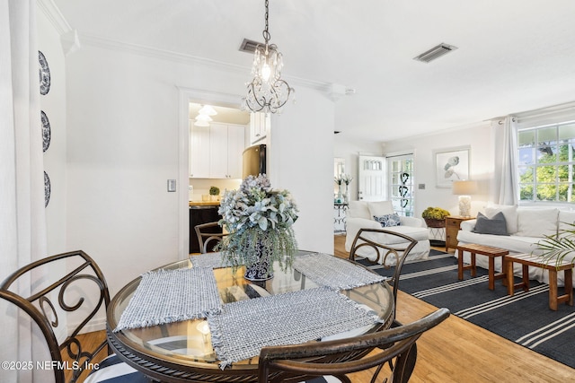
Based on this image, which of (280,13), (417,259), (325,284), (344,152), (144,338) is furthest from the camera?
(344,152)

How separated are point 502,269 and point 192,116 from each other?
5378 mm

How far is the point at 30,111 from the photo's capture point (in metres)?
1.30

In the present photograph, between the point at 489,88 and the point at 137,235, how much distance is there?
14.1 feet

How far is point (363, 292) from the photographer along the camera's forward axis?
111cm

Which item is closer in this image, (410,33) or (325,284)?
(325,284)

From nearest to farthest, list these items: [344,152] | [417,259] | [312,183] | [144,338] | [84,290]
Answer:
[144,338] < [84,290] < [312,183] < [417,259] < [344,152]

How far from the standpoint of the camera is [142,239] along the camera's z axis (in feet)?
7.65

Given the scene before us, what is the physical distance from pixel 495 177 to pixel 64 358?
6112mm

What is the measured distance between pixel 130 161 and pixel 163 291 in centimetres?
163

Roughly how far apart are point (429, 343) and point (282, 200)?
68.1 inches

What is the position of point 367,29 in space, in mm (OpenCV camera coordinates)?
(615, -1243, 2041)

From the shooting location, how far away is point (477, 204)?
5141mm

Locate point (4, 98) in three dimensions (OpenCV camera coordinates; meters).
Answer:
(-1.16, -0.38, 1.10)

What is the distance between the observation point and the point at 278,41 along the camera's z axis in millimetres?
2213

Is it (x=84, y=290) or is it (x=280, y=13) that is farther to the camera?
(x=84, y=290)

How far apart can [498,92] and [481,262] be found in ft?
7.68

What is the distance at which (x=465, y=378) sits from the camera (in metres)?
1.62

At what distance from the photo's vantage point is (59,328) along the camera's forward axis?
6.56 ft

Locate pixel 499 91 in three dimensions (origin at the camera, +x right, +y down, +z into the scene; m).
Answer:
(2.75, -1.29, 3.46)

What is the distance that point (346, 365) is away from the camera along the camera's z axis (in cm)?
52

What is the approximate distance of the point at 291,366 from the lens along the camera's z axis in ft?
1.60

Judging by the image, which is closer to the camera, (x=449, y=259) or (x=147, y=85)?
(x=147, y=85)
